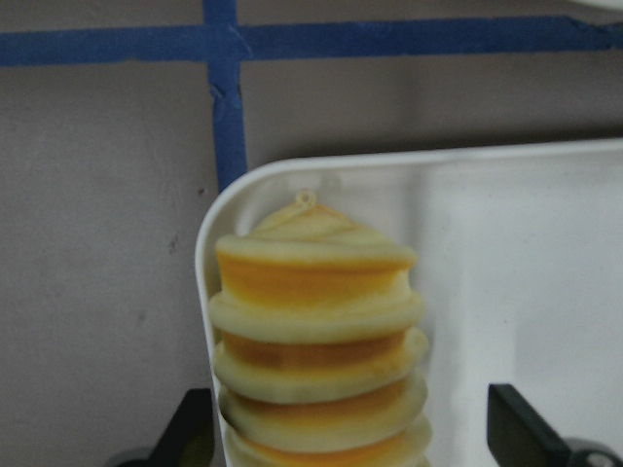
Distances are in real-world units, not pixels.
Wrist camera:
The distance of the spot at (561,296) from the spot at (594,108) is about 6.2 cm.
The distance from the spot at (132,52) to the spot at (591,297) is 17.0 cm.
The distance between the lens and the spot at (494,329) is 15.9 cm.
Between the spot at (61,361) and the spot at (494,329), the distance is 16.1 cm.
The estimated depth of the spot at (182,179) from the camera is 15.0 cm.
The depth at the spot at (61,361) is 17.2 cm.
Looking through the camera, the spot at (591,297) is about 15.4 cm away.
